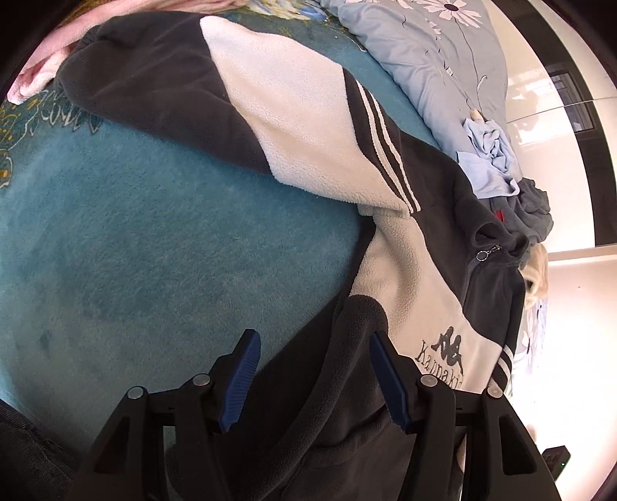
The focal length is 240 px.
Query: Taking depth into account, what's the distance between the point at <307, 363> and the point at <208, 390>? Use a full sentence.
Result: In the real scene, the point at <307, 363> and the point at <208, 390> are separated by 10.6 centimeters, point to point.
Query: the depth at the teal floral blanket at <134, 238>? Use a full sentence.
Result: The teal floral blanket at <134, 238> sits 11.1 centimeters from the camera.
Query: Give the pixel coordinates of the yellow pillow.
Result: I don't see the yellow pillow anywhere in the frame.
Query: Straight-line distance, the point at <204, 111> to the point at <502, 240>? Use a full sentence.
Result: Measured point to point, the point at <204, 111> and the point at <502, 240> are 38.2 centimeters apart.
